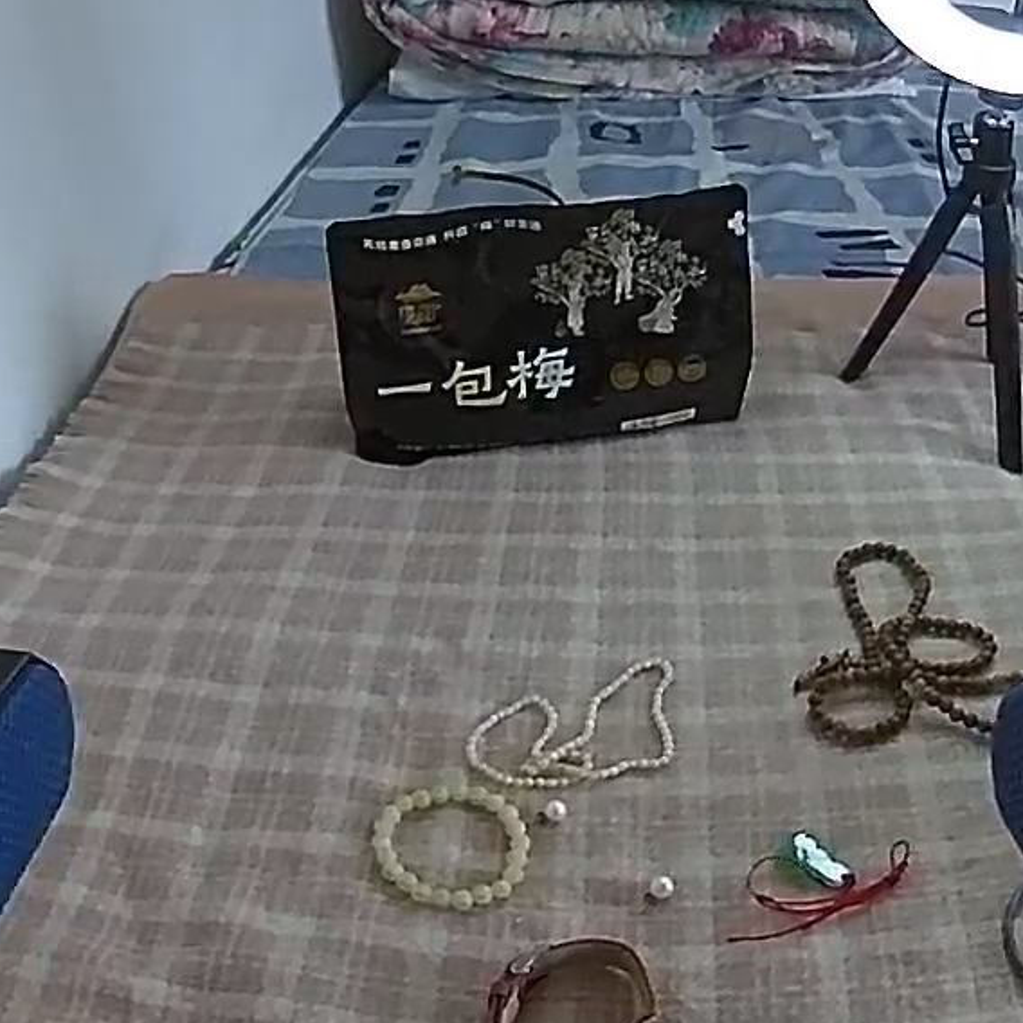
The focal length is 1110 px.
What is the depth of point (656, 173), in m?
1.110
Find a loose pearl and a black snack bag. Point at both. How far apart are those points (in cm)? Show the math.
Loose pearl: at (658, 890), depth ≈ 37.1 cm
Black snack bag: at (541, 348), depth ≈ 62.9 cm
Offset across the image ≈ 20.3 cm
Depth offset = 62.9 − 37.1 = 25.8 cm
Distance = √(offset across the image² + depth offset²) = √(20.3² + 25.8²) = 32.8 cm
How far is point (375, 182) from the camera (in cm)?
115.0
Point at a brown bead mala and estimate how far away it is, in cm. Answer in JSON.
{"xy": [887, 665], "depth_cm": 45.7}
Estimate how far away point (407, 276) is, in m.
0.603
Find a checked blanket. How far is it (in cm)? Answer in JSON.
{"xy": [233, 622], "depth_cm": 51.1}
